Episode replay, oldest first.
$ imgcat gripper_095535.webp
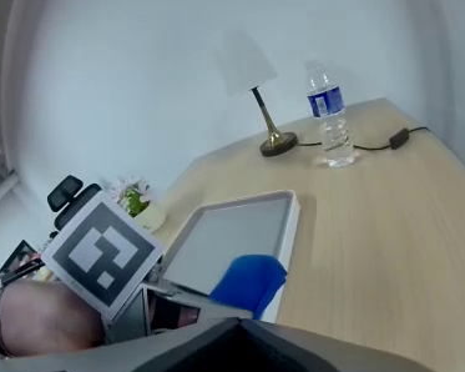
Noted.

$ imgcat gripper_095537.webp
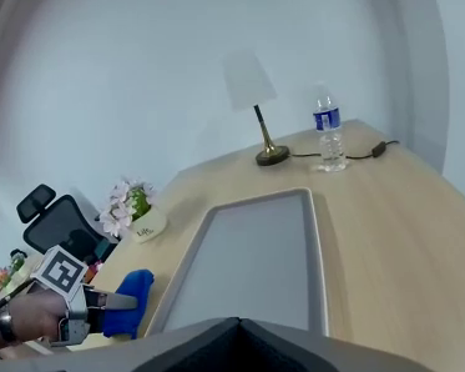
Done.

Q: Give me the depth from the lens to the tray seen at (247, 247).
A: The z-distance from the camera to the tray seen at (247, 247) is 33.6 centimetres.
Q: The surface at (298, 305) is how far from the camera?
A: From the lens, the surface at (298, 305) is about 20.0 centimetres away.
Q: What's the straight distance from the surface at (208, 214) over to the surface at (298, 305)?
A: The Euclidean distance from the surface at (208, 214) to the surface at (298, 305) measures 33.2 centimetres.
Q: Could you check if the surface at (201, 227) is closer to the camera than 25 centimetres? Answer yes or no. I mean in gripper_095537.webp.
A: No.
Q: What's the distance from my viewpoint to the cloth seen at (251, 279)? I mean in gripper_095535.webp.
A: The camera depth at the cloth seen at (251, 279) is 18.8 centimetres.
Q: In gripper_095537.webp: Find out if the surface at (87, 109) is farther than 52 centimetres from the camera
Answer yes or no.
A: Yes.
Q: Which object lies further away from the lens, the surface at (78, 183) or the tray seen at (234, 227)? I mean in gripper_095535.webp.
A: Checking the surface at (78, 183) against the tray seen at (234, 227), the farther from the camera turns out to be the surface at (78, 183).
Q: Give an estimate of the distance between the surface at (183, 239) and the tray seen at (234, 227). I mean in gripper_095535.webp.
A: The direct distance between the surface at (183, 239) and the tray seen at (234, 227) works out to 13.6 centimetres.
